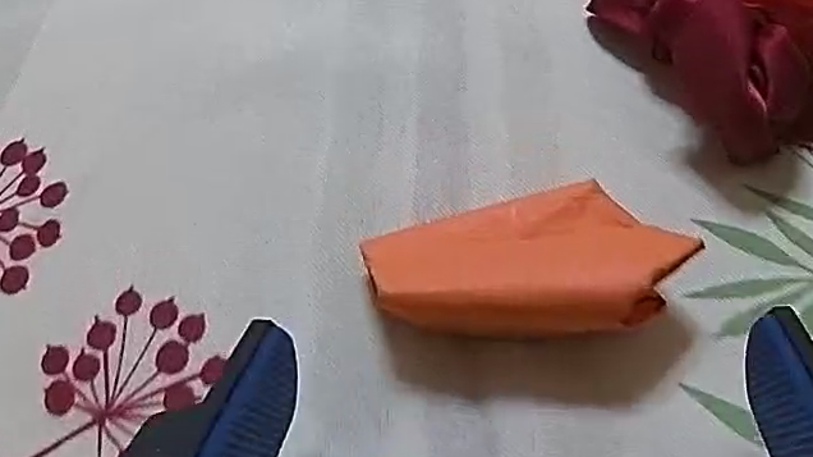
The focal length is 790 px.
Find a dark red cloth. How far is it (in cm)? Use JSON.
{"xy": [747, 78], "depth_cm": 16.2}
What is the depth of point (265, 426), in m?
0.103
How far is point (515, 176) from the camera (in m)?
0.173
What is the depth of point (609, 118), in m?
0.187
